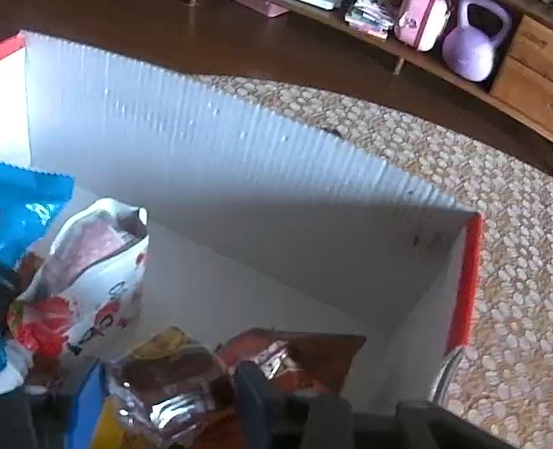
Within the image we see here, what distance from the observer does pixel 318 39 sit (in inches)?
71.45

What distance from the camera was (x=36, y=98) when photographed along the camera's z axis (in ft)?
0.961

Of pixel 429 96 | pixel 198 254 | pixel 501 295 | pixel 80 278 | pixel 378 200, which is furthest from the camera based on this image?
pixel 429 96

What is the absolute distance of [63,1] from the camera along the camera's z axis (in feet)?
5.526

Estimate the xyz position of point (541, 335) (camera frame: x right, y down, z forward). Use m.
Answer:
(0.209, 0.080, 0.348)

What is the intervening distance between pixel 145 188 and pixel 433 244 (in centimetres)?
17.5

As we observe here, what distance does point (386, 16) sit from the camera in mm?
1535

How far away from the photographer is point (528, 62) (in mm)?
1362

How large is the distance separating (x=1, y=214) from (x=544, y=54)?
1.569 m

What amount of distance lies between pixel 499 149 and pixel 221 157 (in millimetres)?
1501

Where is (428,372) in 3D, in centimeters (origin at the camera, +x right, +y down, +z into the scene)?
(6.2, 5.6, 18.8)

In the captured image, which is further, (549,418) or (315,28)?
(315,28)

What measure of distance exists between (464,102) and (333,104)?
1421 mm

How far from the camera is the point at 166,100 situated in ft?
0.873

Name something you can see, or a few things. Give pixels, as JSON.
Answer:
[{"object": "clear-wrapped brown cake", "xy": [170, 388]}]

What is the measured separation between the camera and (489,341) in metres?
0.330

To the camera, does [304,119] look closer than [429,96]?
Yes

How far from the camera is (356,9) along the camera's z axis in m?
1.543
